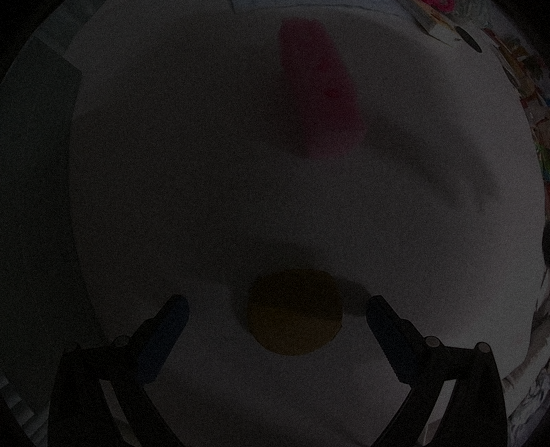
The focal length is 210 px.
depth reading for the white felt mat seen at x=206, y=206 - 0.115m
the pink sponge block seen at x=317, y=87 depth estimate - 0.075m
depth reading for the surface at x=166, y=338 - 0.083m
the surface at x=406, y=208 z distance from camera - 0.116m
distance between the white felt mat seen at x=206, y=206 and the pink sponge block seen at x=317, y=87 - 0.085m
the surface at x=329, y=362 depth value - 0.119m
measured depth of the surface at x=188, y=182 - 0.114m
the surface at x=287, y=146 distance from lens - 0.114m
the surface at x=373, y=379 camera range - 0.120m
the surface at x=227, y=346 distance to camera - 0.118m
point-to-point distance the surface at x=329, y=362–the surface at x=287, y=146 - 0.138m
